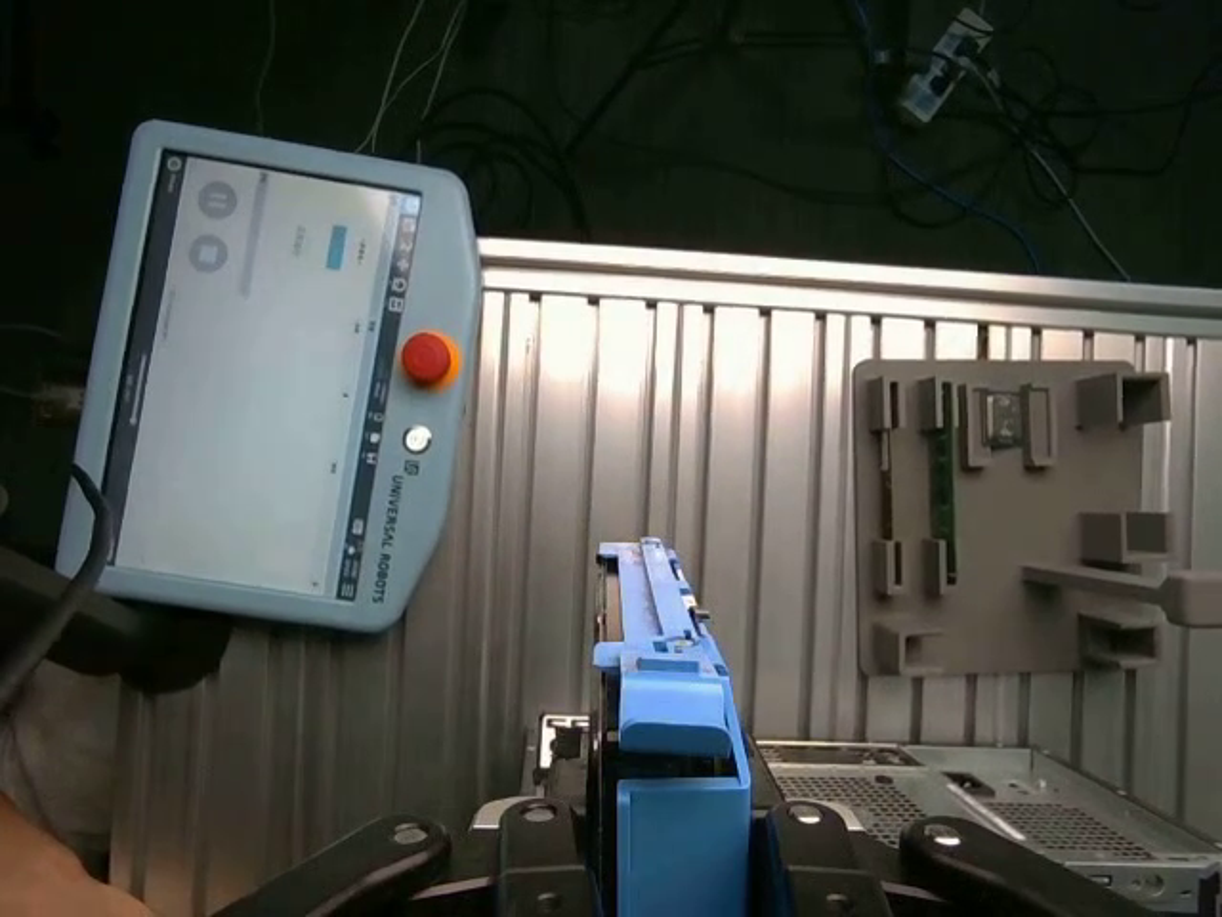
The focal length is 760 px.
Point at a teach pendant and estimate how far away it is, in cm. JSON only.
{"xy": [270, 373], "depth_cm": 47.1}
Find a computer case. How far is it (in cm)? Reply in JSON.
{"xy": [963, 791], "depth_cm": 42.8}
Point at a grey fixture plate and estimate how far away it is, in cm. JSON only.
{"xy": [1001, 516], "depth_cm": 52.1}
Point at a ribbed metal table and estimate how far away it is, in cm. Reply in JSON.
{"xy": [631, 381], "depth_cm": 51.5}
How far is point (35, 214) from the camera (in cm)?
130.2
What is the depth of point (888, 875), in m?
0.106
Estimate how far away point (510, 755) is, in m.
0.502
